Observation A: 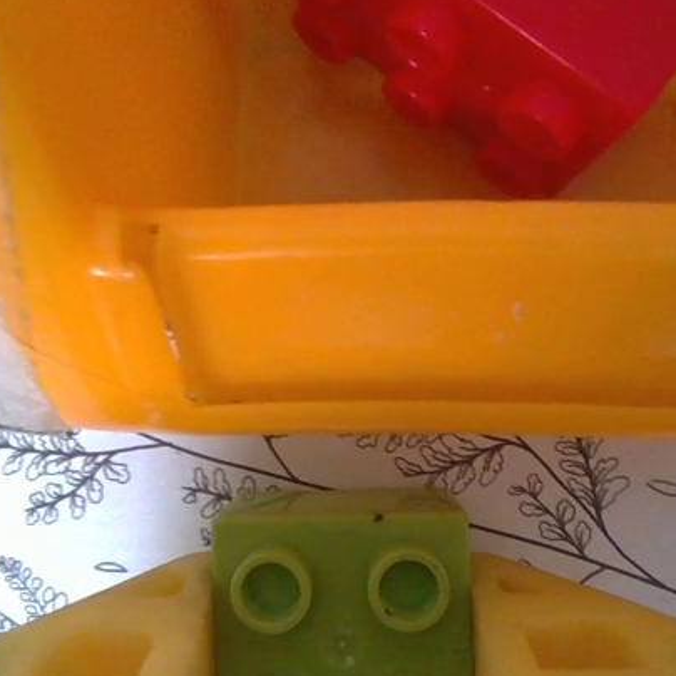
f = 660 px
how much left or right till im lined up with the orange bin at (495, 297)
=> Estimate: 13mm to the right.
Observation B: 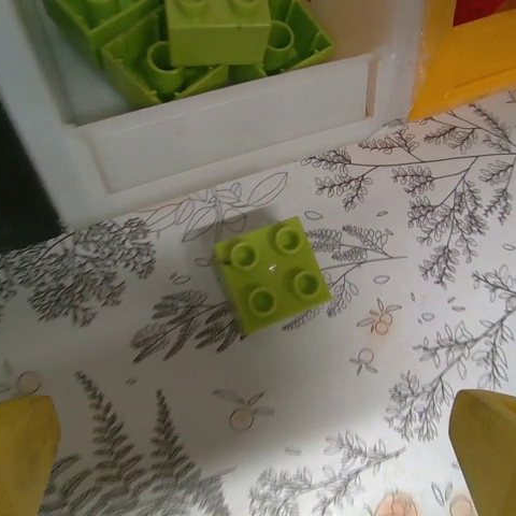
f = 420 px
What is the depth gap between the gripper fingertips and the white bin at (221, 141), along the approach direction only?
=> Something like 61mm.
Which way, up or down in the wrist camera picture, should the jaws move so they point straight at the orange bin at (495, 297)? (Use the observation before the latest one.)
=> Up, in its own frame.
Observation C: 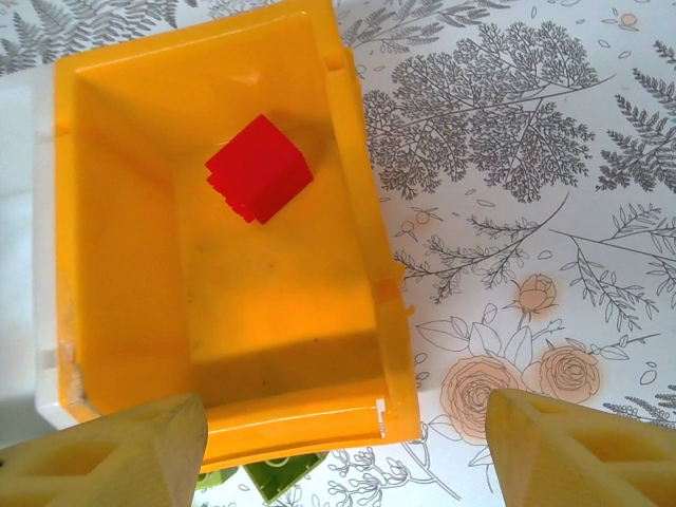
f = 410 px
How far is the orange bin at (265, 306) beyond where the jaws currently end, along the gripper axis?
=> 114mm forward.
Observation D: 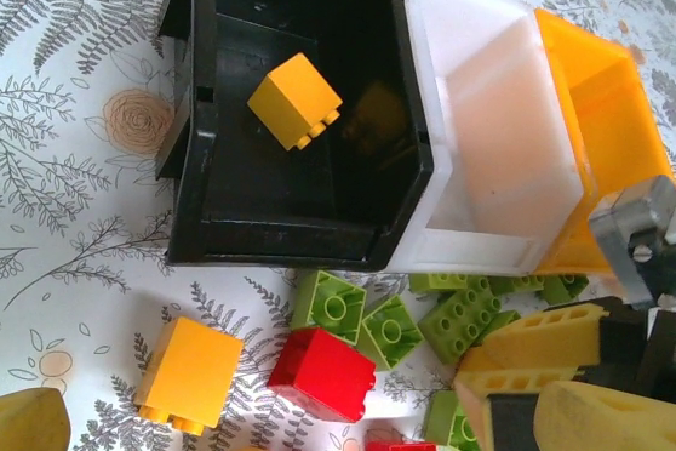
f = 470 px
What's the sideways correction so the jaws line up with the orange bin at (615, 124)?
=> 259mm to the right.
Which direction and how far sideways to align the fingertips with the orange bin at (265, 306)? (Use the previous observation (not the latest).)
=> 40mm to the left.
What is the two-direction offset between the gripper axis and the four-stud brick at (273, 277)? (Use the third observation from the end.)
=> Translate 7mm to the right and 5mm up.
